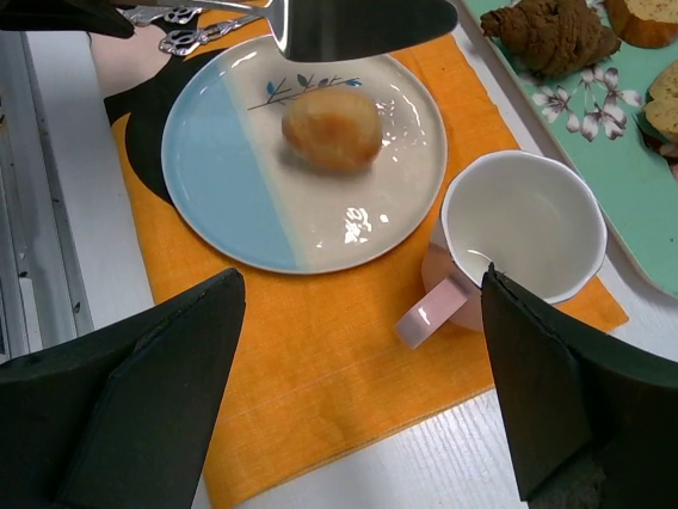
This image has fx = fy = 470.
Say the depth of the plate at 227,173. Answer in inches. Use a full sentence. From where the picture was taken, the plate at 227,173 is about 13.4 inches away.
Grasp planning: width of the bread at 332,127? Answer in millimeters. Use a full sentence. The bread at 332,127 is roughly 70 millimeters across.
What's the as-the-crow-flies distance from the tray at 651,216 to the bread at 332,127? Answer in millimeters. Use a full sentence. A straight line from the tray at 651,216 to the bread at 332,127 would be 257 millimeters long.
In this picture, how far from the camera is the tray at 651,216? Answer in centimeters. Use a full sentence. In camera coordinates, the tray at 651,216 has a depth of 36.4 centimeters.
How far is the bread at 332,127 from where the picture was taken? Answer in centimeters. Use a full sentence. From the viewpoint of this photo, the bread at 332,127 is 30.7 centimeters away.
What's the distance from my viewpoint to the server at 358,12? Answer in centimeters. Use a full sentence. The server at 358,12 is at a depth of 28.3 centimeters.
